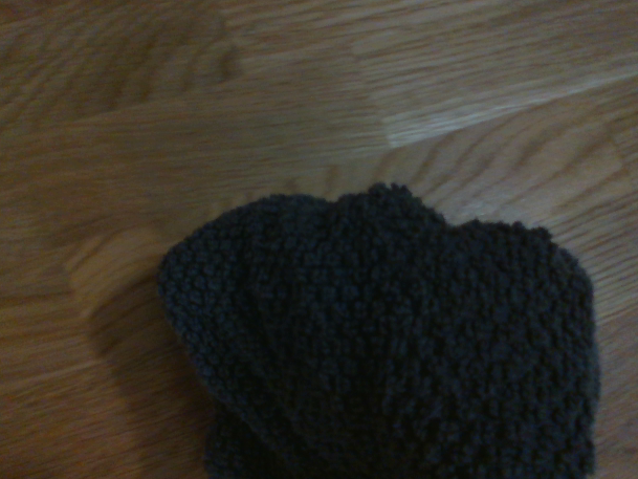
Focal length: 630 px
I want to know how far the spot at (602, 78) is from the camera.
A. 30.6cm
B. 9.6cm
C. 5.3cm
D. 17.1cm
A

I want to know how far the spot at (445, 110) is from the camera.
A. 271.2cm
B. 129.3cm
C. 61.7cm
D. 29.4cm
D

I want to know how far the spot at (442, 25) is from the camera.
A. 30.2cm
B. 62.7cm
A

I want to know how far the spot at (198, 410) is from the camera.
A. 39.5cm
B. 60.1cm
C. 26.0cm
C

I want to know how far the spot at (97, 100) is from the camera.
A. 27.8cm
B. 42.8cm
A

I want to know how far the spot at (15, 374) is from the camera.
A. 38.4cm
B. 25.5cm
B

